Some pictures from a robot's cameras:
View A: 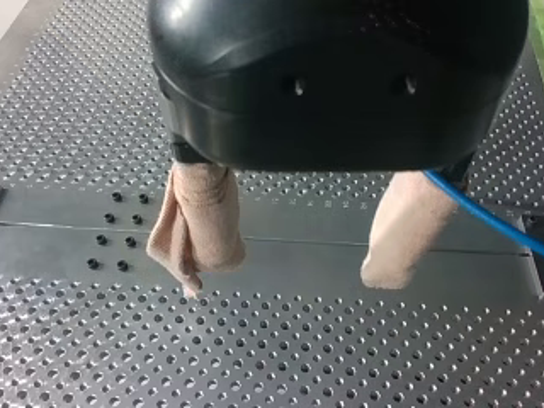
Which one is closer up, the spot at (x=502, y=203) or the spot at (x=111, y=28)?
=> The spot at (x=502, y=203) is closer to the camera.
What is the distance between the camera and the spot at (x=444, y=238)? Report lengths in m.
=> Roughly 0.546 meters from the viewpoint.
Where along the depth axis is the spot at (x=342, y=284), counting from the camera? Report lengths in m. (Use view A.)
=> That's 0.509 meters.
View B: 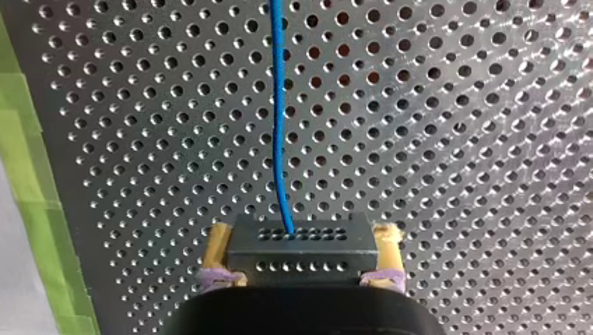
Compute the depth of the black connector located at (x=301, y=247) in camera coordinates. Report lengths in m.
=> About 0.113 meters from the camera.
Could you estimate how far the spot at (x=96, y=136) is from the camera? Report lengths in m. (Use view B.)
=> Its depth is about 0.328 meters.
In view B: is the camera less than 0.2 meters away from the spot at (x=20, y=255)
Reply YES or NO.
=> NO.
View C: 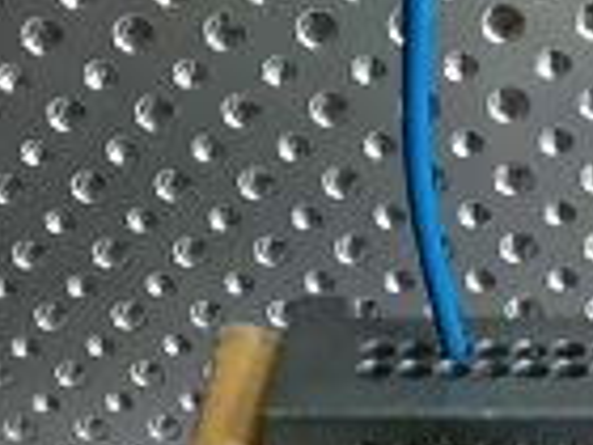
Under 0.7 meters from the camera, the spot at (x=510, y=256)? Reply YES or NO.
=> YES.
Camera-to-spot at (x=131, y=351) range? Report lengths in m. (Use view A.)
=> The depth is 0.464 meters.
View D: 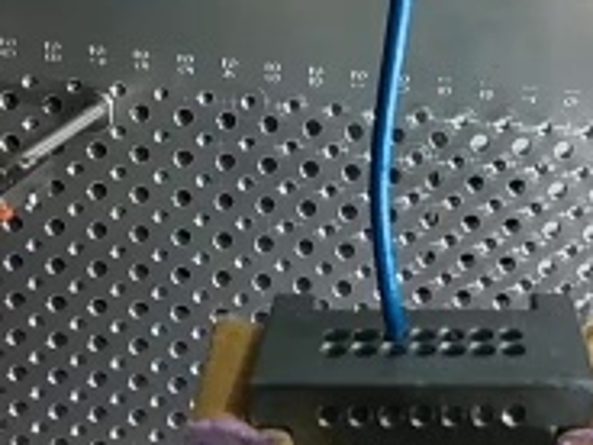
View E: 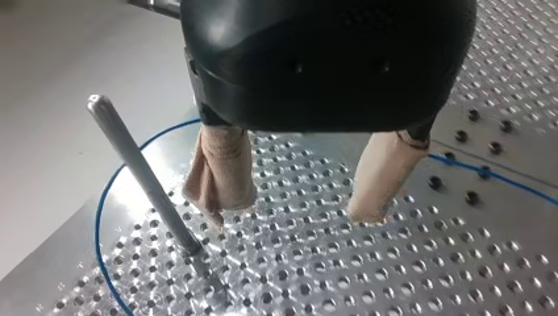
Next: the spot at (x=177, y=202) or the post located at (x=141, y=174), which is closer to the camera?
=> The post located at (x=141, y=174).
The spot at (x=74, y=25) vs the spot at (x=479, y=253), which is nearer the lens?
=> The closer one is the spot at (x=479, y=253).
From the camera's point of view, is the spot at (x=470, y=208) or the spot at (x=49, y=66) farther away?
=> It's the spot at (x=49, y=66).
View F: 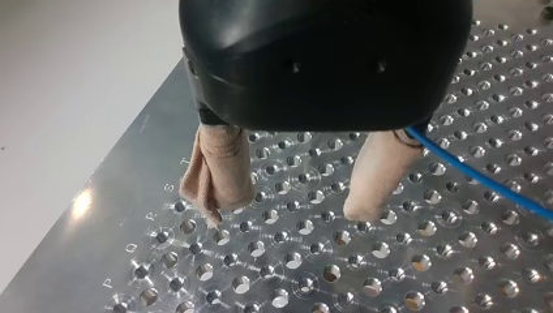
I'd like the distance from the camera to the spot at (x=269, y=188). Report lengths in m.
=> Its depth is about 0.227 meters.
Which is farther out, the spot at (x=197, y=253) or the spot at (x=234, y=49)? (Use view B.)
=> The spot at (x=197, y=253) is farther.
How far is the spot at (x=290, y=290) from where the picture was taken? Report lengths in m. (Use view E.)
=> Estimated at 0.292 meters.
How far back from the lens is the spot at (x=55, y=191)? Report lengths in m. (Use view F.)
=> Depth: 0.236 meters.
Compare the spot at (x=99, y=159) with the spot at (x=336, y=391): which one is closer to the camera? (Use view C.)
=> It looks like the spot at (x=336, y=391) is nearer.
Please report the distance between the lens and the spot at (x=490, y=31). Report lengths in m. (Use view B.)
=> Looks like 0.272 meters.
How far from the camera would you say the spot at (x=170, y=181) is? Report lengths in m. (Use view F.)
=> Around 0.233 meters.
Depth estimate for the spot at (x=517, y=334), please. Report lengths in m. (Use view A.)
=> Around 0.474 meters.
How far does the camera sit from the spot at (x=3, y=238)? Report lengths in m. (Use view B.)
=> About 0.378 meters from the camera.
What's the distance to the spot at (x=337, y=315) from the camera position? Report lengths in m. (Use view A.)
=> Maybe 0.486 meters.
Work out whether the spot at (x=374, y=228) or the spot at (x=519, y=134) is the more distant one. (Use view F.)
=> The farther one is the spot at (x=519, y=134).
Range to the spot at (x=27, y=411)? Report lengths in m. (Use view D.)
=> That's 0.521 meters.
